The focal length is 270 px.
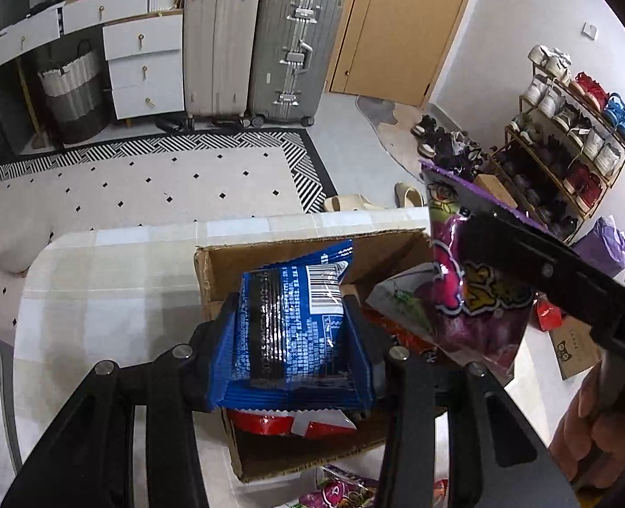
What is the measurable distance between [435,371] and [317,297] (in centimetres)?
5.6

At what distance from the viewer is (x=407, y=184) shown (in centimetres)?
141.4

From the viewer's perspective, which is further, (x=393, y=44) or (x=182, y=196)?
(x=393, y=44)

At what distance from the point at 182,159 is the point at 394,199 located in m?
1.075

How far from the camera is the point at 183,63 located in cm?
99.3

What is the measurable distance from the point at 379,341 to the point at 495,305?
0.257 feet

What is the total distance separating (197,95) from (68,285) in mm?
1305

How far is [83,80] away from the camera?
836mm

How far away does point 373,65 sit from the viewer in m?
1.903

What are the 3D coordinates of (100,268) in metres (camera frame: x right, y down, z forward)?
(-0.277, 0.026, 0.278)

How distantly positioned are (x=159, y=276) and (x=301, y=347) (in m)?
0.271

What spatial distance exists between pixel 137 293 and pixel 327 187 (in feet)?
3.421

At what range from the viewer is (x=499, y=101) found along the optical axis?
63.14 inches

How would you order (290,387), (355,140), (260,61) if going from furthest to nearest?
(355,140)
(260,61)
(290,387)

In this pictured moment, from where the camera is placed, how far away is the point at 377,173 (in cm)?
142.9

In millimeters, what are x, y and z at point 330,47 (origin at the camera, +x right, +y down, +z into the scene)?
(111, -1029, 1077)

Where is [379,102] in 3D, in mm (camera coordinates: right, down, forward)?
(626, -1342, 2123)

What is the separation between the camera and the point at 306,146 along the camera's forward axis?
137.3 cm

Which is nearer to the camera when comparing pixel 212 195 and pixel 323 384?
pixel 323 384

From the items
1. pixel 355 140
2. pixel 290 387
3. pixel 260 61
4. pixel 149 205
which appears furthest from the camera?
pixel 355 140

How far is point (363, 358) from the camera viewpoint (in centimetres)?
7.7

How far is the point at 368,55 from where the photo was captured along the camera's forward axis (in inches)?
71.23

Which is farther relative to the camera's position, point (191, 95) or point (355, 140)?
point (355, 140)
